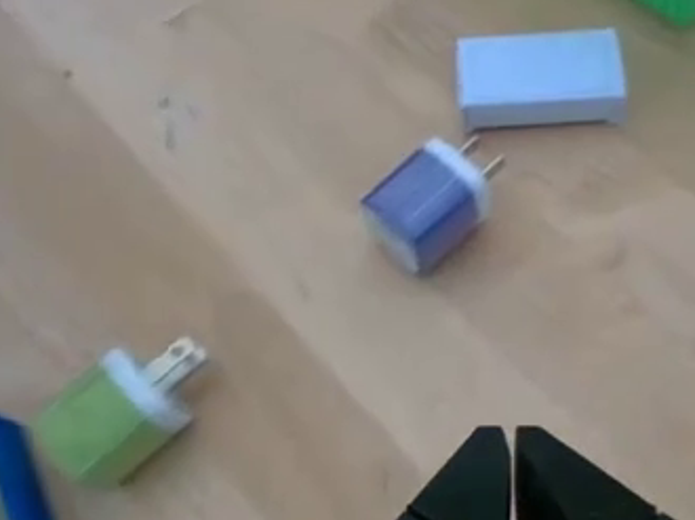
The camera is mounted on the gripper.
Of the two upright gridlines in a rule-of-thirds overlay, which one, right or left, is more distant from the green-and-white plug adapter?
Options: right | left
right

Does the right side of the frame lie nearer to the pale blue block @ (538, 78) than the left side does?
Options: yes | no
yes

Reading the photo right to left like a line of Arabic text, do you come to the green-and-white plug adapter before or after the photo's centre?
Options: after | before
after

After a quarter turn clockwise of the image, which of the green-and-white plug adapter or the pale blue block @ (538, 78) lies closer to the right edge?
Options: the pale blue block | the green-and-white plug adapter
the pale blue block

